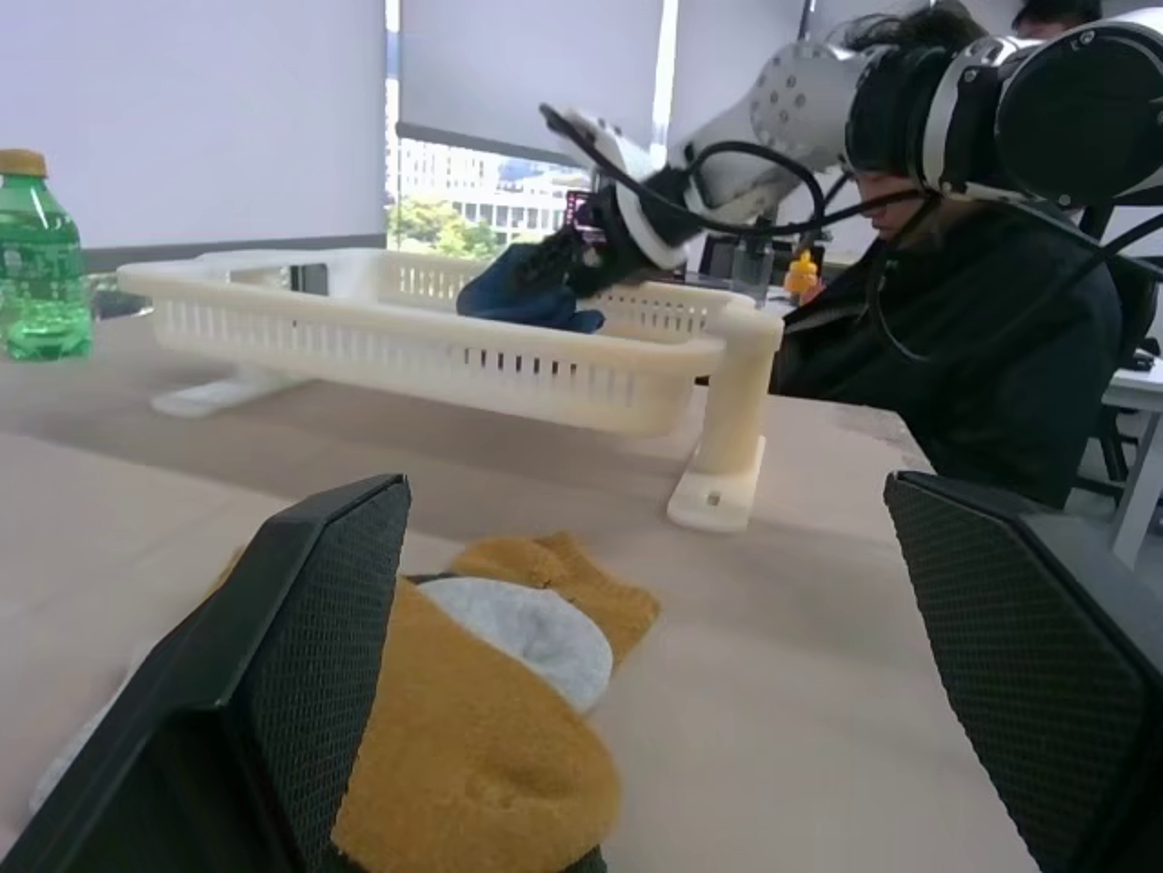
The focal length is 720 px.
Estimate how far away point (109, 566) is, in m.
0.293
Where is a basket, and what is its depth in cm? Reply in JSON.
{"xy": [386, 328], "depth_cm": 34.4}
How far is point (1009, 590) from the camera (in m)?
0.073
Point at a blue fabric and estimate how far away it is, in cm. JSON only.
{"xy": [495, 299], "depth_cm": 43.9}
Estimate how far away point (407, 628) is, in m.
0.226
